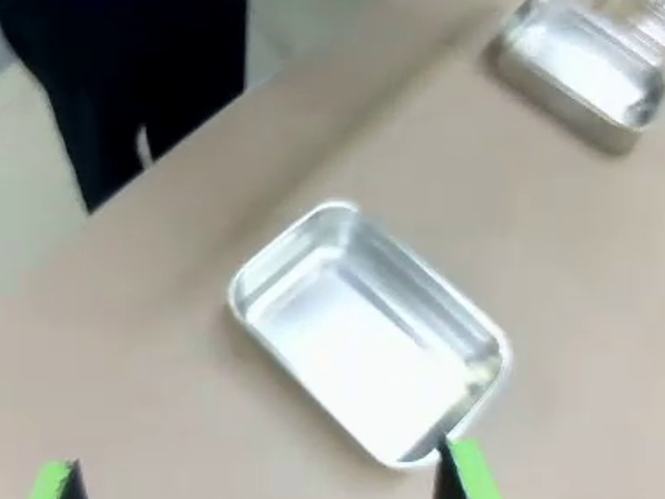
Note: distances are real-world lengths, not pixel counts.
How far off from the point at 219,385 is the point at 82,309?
12.5cm

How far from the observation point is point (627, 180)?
2.025 feet

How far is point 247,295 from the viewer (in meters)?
0.48

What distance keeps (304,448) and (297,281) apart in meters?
0.13

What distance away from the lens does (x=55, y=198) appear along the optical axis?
1.54 m

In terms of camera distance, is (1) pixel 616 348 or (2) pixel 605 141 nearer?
(1) pixel 616 348

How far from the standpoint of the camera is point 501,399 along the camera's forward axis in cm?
48.9

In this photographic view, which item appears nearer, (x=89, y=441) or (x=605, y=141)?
(x=89, y=441)

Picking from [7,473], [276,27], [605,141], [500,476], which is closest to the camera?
[7,473]

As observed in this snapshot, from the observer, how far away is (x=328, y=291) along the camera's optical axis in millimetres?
509

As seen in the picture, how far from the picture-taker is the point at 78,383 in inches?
17.51

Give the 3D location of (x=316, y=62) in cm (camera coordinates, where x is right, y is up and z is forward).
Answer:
(-1.3, 18.8, 63.0)

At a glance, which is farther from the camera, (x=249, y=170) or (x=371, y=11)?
(x=371, y=11)

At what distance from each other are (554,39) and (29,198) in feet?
4.39

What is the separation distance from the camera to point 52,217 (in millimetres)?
1511

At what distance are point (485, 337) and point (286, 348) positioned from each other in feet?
0.49

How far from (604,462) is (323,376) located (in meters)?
0.24

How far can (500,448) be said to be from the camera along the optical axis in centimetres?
47.0

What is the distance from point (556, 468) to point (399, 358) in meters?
0.15

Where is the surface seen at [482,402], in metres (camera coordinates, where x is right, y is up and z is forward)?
(0.110, -0.109, 0.447)

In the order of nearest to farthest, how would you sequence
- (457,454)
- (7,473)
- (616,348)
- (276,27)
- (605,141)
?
1. (457,454)
2. (7,473)
3. (616,348)
4. (605,141)
5. (276,27)

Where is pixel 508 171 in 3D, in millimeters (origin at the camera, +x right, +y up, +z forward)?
(169, 74, 596)

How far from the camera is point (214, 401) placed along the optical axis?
455 mm
